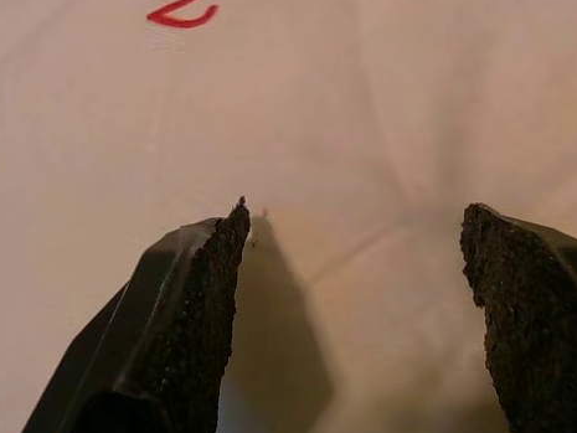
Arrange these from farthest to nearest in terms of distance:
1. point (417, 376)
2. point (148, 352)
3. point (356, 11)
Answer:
point (356, 11) > point (417, 376) > point (148, 352)

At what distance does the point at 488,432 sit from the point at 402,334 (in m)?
0.022

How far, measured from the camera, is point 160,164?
0.449 feet

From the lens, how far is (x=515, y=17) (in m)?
0.136

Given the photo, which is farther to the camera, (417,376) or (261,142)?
(261,142)

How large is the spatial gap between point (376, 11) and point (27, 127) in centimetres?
11.6

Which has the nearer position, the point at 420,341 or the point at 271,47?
the point at 420,341

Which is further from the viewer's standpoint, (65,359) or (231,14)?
(231,14)

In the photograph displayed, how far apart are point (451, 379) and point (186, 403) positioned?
1.93 inches

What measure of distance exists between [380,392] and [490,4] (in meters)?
0.113

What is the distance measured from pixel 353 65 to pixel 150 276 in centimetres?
9.2

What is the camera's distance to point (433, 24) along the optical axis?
0.142 meters

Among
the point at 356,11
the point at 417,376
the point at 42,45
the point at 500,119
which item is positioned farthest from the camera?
the point at 42,45

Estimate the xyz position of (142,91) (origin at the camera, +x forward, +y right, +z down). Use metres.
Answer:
(0.158, -0.046, -0.039)

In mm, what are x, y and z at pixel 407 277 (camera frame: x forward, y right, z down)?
(105, 25, 13)

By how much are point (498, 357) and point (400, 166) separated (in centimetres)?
4.9

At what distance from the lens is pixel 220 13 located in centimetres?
17.0

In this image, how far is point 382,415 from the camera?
9.1cm

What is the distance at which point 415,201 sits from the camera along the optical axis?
113 mm

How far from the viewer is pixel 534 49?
129 millimetres

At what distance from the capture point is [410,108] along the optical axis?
0.127 meters

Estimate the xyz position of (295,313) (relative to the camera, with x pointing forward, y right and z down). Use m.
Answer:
(0.106, 0.001, 0.020)

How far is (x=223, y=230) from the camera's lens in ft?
0.314
